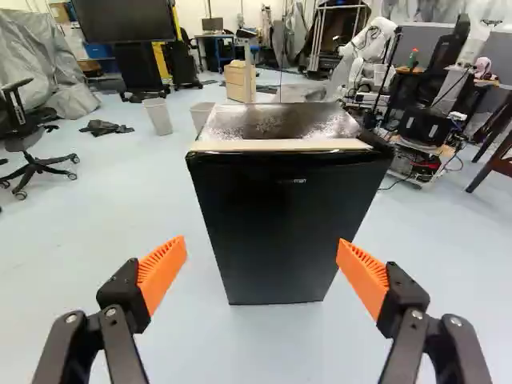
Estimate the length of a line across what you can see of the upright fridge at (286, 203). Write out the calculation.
True span ≈ 45.9 cm
Edge pixels: (199, 203), (370, 203)
Span in the image = 370 - 199 = 171 px
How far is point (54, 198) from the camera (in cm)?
156.7
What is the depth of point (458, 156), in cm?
211.4
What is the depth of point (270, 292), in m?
0.853
